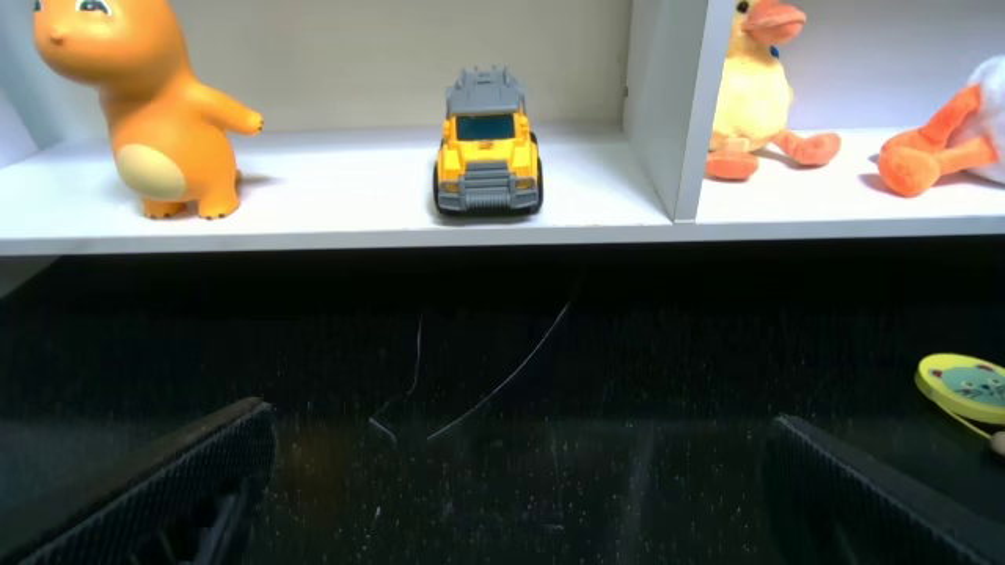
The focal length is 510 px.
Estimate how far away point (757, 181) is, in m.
0.322
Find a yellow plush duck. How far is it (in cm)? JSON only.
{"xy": [756, 91], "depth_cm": 32.7}
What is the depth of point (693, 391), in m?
0.306
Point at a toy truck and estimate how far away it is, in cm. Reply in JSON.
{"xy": [487, 174], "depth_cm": 27.6}
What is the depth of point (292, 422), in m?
0.301
